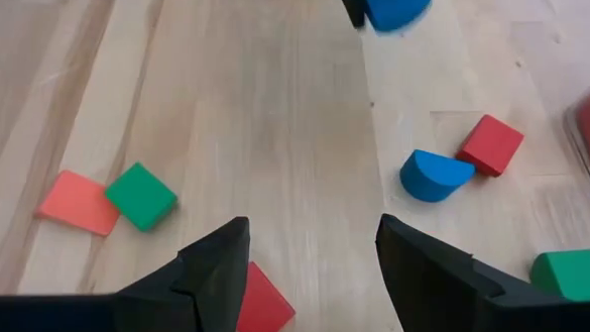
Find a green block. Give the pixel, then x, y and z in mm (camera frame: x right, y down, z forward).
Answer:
[140,195], at (-97, 19, 204)

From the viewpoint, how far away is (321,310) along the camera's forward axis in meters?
0.196

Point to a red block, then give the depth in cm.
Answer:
[260, 307], 17.7 cm

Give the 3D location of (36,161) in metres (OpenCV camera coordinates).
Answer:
(-0.192, -0.003, 0.237)

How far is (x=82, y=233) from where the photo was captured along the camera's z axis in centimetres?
21.4

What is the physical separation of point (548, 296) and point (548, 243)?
19.6 cm

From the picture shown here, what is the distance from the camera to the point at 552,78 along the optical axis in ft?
0.923

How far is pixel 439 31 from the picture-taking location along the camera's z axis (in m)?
0.305

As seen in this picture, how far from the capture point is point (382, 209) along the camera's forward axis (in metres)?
0.226

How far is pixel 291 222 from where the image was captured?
0.221 meters

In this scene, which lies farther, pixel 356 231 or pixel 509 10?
pixel 509 10

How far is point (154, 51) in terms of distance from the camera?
0.288m

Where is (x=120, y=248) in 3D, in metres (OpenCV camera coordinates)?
(-0.114, 0.054, 0.210)

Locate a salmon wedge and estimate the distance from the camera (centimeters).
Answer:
[78, 202], 20.2 centimeters

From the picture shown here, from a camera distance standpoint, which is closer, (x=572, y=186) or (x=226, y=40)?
(x=572, y=186)

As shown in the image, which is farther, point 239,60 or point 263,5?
point 263,5

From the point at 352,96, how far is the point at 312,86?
0.111 feet

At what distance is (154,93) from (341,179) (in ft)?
0.547

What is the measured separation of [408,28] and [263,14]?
135mm

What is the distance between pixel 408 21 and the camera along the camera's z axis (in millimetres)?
207
